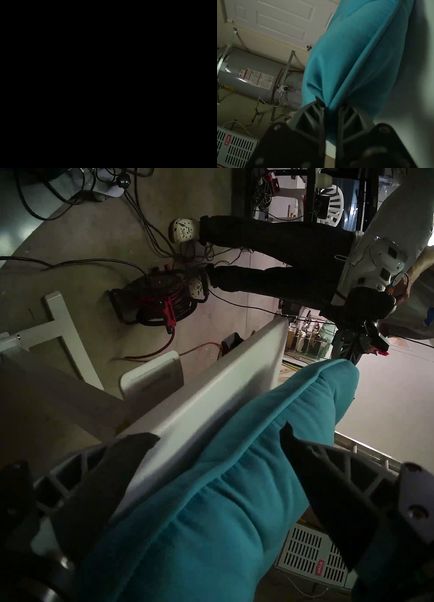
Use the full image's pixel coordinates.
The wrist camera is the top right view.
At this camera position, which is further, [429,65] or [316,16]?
[316,16]

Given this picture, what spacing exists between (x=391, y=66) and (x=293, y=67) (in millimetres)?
2149

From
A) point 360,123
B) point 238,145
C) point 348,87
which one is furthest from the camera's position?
point 238,145

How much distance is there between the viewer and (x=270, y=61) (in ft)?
6.474

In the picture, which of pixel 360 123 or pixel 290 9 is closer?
pixel 360 123

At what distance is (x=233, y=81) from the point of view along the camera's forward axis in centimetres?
169.5

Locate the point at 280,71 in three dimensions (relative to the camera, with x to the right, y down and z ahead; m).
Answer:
(-0.628, -0.161, 1.860)

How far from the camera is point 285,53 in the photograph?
6.340 ft

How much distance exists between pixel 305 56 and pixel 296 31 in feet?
1.415

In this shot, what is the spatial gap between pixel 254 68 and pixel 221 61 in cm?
44.7

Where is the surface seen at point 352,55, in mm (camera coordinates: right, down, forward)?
(24, -25, 120)

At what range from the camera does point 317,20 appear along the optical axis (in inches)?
55.01

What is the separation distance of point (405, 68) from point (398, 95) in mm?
42

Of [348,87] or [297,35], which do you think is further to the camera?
[297,35]

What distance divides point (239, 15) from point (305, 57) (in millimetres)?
1011

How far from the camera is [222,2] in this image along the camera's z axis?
1.312 metres

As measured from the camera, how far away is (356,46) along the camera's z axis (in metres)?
0.121

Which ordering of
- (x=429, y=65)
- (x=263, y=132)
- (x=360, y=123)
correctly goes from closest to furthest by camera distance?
(x=360, y=123) → (x=429, y=65) → (x=263, y=132)

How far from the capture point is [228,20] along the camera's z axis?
1575mm

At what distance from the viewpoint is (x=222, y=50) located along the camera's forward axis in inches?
68.15

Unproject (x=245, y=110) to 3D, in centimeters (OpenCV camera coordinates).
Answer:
(-122.0, 42.2, 203.7)

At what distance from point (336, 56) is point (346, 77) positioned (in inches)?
0.87

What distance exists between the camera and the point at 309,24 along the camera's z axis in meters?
1.475
